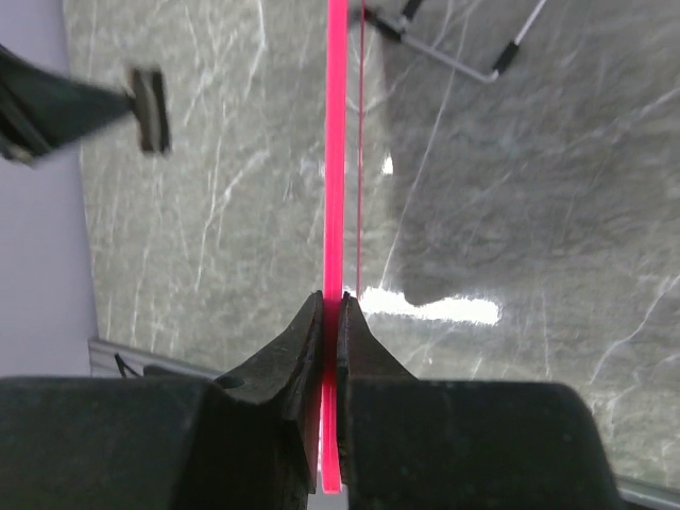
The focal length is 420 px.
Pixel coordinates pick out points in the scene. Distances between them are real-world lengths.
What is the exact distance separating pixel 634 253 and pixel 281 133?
388 millimetres

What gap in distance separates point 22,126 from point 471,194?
368 mm

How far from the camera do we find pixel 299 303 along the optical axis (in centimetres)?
52.7

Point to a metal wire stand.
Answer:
(456, 64)

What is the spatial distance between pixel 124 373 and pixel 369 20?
0.698 m

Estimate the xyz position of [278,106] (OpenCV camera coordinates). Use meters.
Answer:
(-0.084, -0.178, 0.507)

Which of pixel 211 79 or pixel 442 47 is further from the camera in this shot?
pixel 211 79

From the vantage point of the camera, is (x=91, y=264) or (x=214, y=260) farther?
(x=91, y=264)

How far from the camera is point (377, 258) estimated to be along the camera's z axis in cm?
45.9

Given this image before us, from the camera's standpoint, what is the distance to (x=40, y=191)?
29.07 inches

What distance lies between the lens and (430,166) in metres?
0.415

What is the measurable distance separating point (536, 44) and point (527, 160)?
9.8 centimetres

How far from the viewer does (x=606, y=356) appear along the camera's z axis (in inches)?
13.87

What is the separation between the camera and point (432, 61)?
0.401 metres

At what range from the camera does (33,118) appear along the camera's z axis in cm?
30.8

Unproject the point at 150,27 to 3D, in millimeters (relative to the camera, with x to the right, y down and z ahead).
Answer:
(-296, -338, 618)

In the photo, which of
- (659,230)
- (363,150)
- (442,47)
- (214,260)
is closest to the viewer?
(659,230)

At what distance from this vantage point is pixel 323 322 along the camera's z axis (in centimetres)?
11.8
